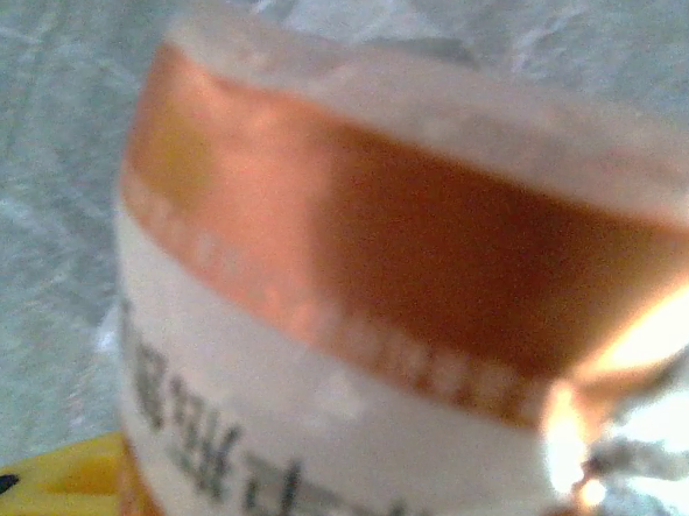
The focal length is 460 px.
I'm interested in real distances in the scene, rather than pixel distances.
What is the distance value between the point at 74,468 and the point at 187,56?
0.217ft

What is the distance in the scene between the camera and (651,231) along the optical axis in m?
0.072

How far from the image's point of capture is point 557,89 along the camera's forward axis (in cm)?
7.3

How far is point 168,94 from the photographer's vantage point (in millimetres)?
77

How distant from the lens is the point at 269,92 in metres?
0.073

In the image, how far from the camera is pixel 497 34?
0.072m

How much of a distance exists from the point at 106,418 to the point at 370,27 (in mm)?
96

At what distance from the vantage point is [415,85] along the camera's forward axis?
7.3cm

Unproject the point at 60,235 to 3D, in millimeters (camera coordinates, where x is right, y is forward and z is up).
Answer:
(-55, 88, 4)

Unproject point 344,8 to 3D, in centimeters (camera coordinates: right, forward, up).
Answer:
(0.0, 7.3, 4.0)

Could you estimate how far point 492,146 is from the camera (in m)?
0.070

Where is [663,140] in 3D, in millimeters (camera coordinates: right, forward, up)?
(53, 74, 20)

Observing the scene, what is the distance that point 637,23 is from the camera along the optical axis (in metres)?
0.069

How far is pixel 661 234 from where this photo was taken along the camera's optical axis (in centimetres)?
7.2

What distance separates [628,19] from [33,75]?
0.326 ft

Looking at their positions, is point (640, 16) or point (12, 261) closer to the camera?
point (640, 16)

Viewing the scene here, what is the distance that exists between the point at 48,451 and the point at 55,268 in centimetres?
4.5

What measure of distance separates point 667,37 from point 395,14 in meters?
0.043

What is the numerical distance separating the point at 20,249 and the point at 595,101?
10.9 cm
